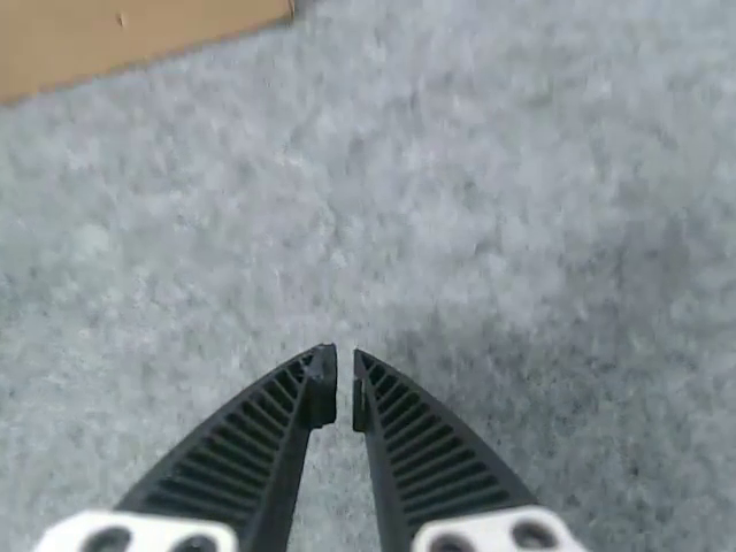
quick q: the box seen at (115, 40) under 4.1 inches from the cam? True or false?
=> False.
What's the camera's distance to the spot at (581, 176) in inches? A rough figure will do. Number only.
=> 8
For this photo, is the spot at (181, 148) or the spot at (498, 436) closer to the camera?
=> spot at (498, 436)
